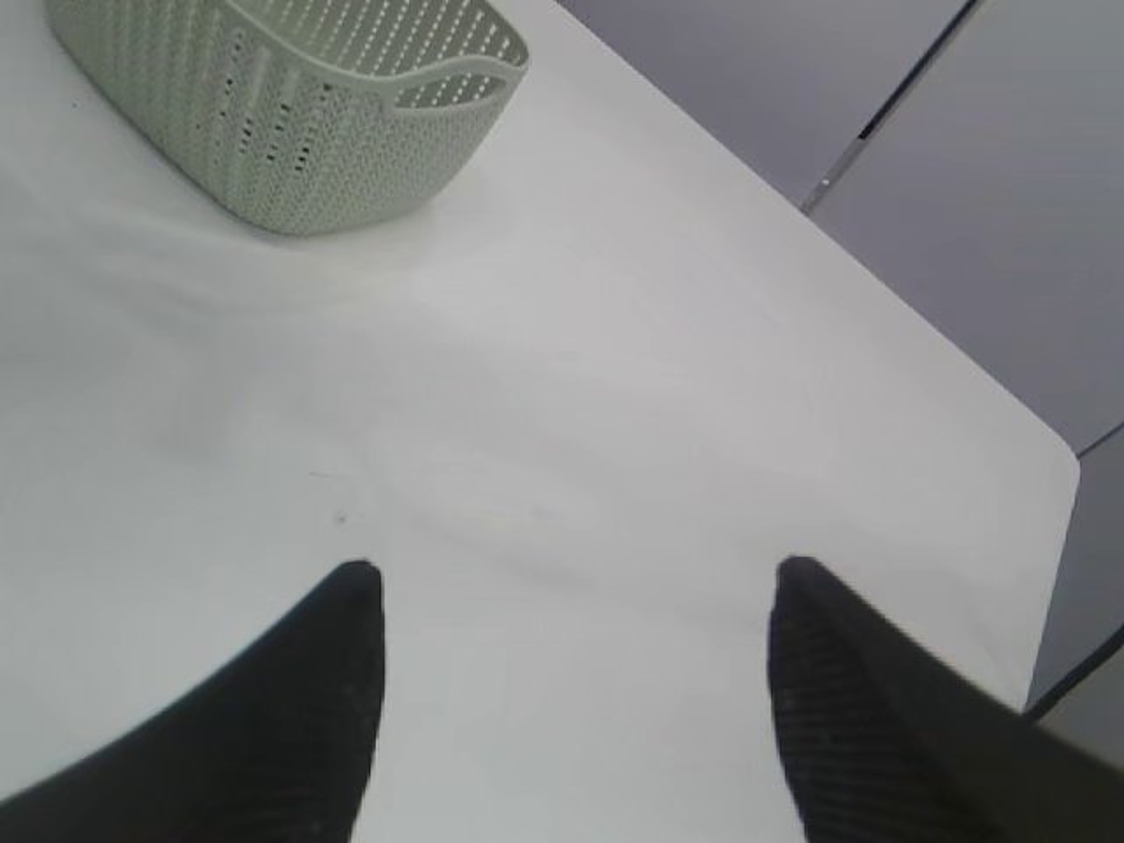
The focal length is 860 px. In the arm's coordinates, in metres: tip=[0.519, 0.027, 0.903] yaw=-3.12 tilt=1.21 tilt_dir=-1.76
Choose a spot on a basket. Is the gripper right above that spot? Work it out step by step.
Basket: at (322, 115)
Where the gripper would land: below the picture
Offset right in the picture ≈ -0.061 m
Offset up in the picture ≈ 0.238 m
Picture right, in the arm's axes = (cos(yaw), sin(yaw)) = (cos(-3.12), sin(-3.12)) = (-1.000, -0.022)
Picture up, in the arm's axes = (-sin(yaw), cos(yaw)) = (0.022, -1.000)
Move = offset right × picture right + offset up × picture up = -0.061 × (-1.000, -0.022) + 0.238 × (0.022, -1.000) = (0.066, -0.237) m
Target = tip + move = (0.519, 0.027) + (0.066, -0.237) = (0.585, -0.210) m
Length of the move = √(0.066² + (-0.237)²) = 0.246 m
Lined up (within 0.02 m)? 0.246 ≥ 0.02, so no
